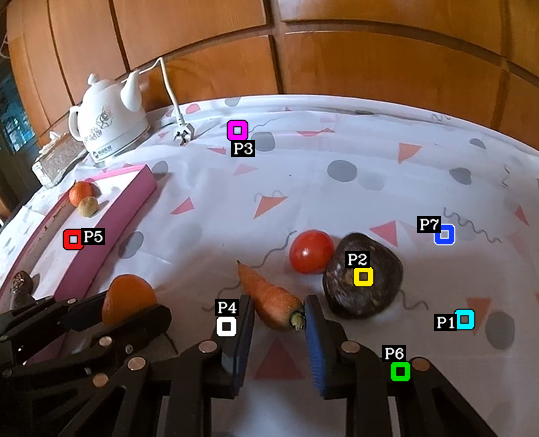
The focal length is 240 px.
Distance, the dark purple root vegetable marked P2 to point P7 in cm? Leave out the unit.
10.2
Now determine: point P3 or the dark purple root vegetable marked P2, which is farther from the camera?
point P3
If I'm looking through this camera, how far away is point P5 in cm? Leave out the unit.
21.6
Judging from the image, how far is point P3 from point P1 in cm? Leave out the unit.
35.2
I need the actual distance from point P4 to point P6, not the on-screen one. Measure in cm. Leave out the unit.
7.1
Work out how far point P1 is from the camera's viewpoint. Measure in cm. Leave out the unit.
10.4
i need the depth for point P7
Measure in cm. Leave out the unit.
15.6
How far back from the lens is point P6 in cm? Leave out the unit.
6.1
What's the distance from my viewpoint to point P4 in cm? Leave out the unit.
9.1
